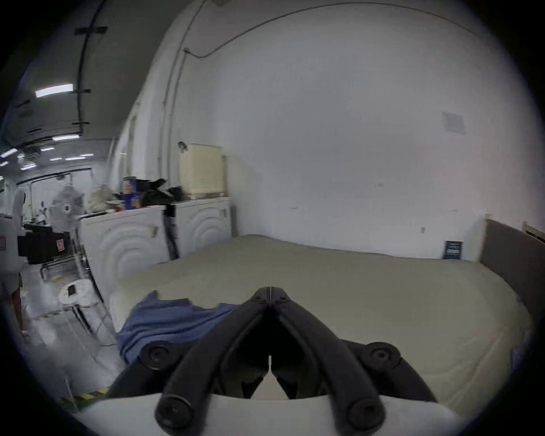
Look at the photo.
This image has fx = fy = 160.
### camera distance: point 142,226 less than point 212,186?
Yes.

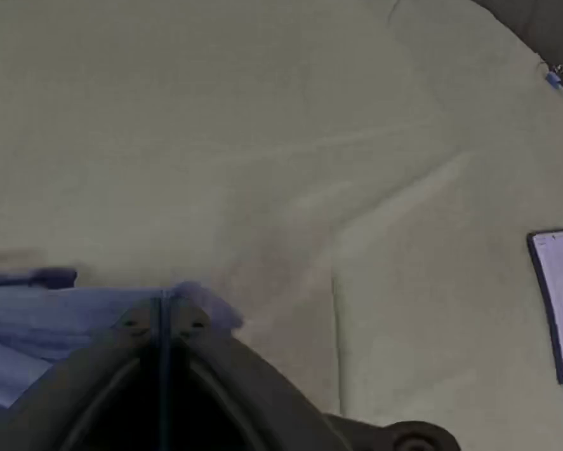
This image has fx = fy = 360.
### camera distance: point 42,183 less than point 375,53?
Yes.

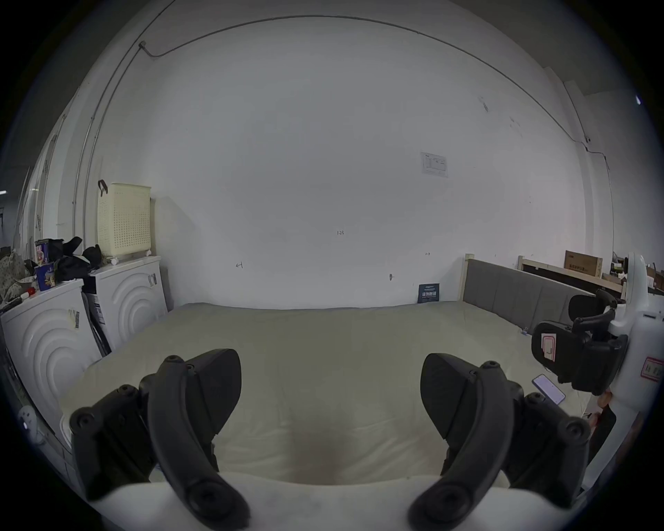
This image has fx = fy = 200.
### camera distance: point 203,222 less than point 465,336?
No.

